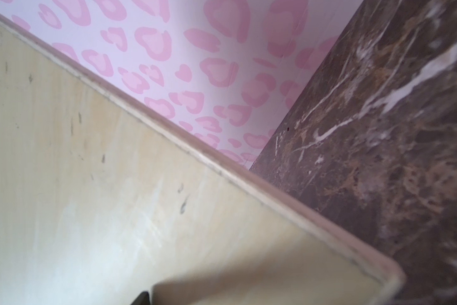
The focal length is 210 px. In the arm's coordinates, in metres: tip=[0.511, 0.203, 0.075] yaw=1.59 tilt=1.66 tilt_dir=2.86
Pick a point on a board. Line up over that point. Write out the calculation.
Board: at (115, 210)
Where the gripper would land: (231, 282)
Gap right in the image: about 0.012 m (measured in the arm's xy plane; from this camera angle, the point appears left of the landing spot)
Gap up in the image: about 0.006 m
Image right, in the arm's axes = (cos(yaw), sin(yaw)) = (cos(1.59), sin(1.59)) = (-0.019, 1.000)
Image up, in the arm's axes = (-sin(yaw), cos(yaw)) = (-1.000, -0.019)
Move = gap right * image right + gap up * image up = 0.012 * (-0.019, 1.000) + 0.006 * (-1.000, -0.019) = (-0.006, 0.012) m
Goal = tip + move = (0.511, 0.203) + (-0.006, 0.012) = (0.505, 0.215) m
Length of the move = sqrt((-0.006)^2 + 0.012^2) = 0.013 m
Lined up before the move (within 0.02 m)? 0.013 < 0.02, so yes
